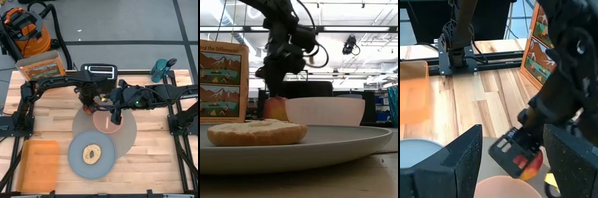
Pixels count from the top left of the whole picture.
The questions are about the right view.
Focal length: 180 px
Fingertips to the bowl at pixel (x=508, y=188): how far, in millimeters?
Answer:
around 286 mm
